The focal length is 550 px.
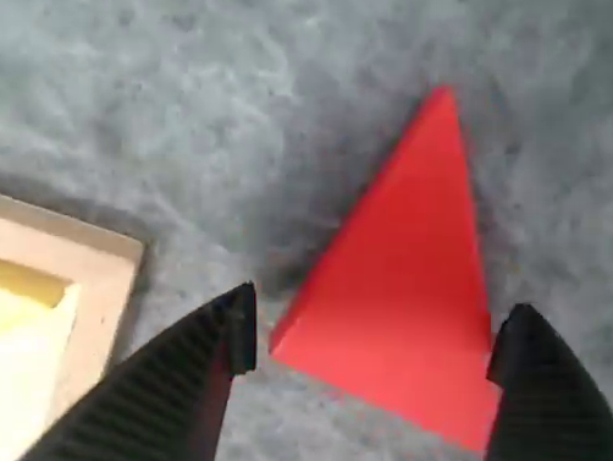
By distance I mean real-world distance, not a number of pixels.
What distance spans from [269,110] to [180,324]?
0.147 feet

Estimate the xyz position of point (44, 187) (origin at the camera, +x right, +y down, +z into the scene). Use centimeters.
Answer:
(-5.4, -0.9, 11.2)

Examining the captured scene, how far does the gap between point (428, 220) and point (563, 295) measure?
39 mm

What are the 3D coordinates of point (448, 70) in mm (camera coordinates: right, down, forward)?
(26, -30, 102)

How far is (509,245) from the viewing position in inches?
4.61

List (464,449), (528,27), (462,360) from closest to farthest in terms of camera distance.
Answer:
1. (528,27)
2. (462,360)
3. (464,449)

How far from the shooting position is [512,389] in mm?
93

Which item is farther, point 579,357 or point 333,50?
point 579,357

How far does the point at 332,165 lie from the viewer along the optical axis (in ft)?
0.361

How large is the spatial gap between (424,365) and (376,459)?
1.55 inches

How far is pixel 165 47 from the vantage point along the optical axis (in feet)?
0.330

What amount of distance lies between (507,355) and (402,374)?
0.026 m

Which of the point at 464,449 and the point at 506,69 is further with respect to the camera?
the point at 464,449

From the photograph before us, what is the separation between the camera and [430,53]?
0.332 ft

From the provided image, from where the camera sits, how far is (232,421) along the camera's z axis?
0.458 ft

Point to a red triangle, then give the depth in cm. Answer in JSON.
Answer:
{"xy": [407, 275], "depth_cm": 11.2}

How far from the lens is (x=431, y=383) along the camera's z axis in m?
0.122

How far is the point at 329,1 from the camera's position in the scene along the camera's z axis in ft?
0.320
